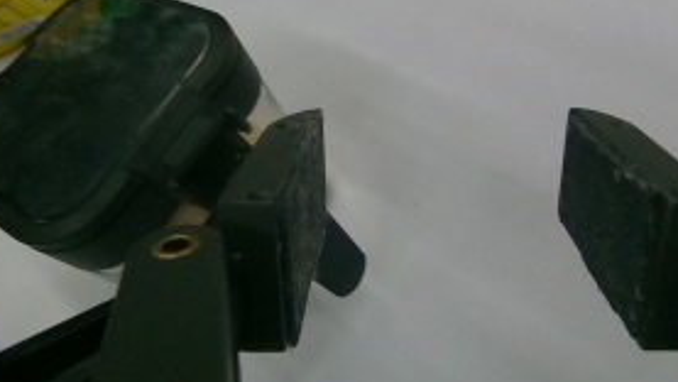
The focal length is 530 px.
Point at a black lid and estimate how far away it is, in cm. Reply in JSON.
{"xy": [77, 131], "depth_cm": 12.9}
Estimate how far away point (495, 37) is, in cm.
23.4
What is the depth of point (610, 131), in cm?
9.2
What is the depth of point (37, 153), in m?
0.13
